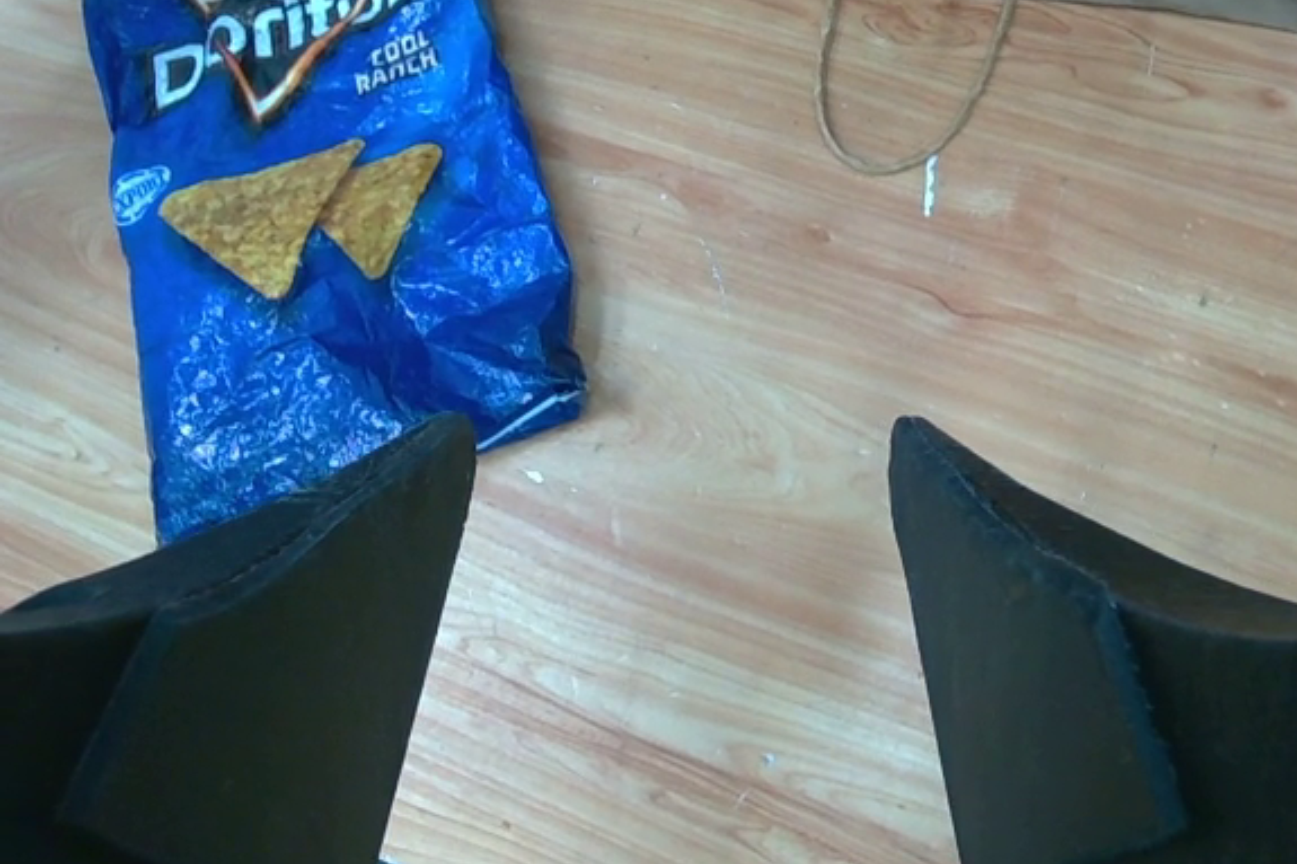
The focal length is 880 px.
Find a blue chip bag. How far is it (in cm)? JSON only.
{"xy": [343, 244], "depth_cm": 31.9}
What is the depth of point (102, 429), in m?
0.349
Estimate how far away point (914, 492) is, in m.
0.134
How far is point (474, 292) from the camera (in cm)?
32.9
